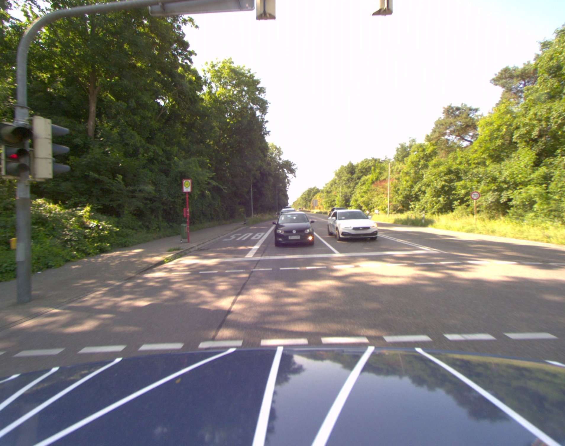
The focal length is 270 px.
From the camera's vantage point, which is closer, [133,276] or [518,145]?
[133,276]

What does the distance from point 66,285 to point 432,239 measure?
1498 centimetres

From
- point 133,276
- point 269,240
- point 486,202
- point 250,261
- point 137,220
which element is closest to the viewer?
point 133,276

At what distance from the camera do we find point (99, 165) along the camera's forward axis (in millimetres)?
13262

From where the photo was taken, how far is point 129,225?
1414cm

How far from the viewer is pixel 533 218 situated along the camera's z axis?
18456mm

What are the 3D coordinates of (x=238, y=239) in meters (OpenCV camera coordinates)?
(-2.59, 0.96, 15.92)

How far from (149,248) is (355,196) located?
55499 mm

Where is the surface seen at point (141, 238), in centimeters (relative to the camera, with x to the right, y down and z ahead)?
(-715, 79, 1364)

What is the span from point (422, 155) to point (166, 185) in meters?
33.5

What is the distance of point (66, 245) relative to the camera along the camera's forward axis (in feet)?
31.6

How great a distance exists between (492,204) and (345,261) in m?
21.7

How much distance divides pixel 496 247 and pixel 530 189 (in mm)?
10277

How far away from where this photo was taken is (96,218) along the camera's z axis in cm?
1210

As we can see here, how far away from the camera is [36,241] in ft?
29.6

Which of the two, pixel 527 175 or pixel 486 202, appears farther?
pixel 486 202

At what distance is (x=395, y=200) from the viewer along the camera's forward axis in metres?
40.3

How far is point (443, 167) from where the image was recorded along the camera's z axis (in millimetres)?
29809

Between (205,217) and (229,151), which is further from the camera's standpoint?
(229,151)

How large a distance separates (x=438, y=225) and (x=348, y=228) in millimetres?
12709

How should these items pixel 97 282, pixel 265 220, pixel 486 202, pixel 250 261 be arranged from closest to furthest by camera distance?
pixel 97 282 → pixel 250 261 → pixel 486 202 → pixel 265 220

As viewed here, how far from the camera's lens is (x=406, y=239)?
13.7 metres

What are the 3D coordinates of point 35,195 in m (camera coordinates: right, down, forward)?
(-13.13, -1.47, 14.13)
